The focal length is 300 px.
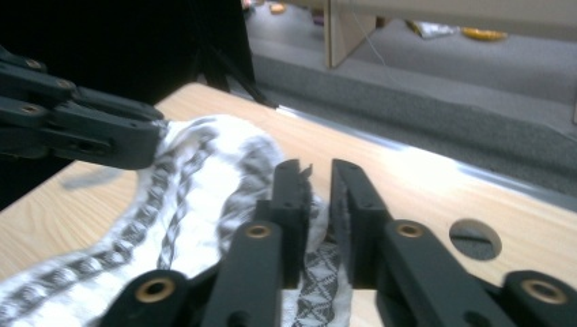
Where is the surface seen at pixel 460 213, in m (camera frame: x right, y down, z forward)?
(0.195, 0.057, 0.333)

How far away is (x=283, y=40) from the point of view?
6.672ft

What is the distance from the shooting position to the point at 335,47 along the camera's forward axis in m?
1.621

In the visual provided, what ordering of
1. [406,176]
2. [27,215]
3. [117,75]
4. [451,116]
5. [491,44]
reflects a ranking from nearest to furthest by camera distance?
[406,176]
[27,215]
[117,75]
[451,116]
[491,44]

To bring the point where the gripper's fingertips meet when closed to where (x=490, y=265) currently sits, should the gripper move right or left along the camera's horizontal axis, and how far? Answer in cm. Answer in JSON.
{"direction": "right", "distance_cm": 19.2}

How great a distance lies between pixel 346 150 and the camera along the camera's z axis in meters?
0.421

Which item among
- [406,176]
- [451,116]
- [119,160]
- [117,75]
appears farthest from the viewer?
[451,116]

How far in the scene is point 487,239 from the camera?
0.312m

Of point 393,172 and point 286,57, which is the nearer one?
point 393,172

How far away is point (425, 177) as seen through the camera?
372 mm

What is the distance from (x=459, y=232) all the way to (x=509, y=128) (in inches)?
48.26

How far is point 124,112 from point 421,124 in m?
1.390

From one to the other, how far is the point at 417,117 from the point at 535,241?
1162 millimetres

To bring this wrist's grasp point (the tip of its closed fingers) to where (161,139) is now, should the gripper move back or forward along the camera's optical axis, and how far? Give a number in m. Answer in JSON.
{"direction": "forward", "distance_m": 0.037}

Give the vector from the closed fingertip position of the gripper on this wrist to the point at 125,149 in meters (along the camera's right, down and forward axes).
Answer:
(-0.084, -0.013, 0.024)

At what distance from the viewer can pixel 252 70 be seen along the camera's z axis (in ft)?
4.709

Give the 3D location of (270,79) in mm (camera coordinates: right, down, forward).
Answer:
(-107, -499, 1767)

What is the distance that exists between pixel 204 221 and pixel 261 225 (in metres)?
0.074

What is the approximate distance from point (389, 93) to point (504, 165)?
24.04 inches

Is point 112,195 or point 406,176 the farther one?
point 112,195

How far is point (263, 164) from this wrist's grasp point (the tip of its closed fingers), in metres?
0.060

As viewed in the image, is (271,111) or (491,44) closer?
(271,111)

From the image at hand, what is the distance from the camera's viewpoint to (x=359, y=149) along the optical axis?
419 mm

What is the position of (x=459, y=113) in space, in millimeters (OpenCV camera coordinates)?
(788, -228, 1354)

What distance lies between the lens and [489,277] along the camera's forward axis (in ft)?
0.931

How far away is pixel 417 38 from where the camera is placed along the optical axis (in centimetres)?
183.5

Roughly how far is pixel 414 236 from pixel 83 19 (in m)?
1.233
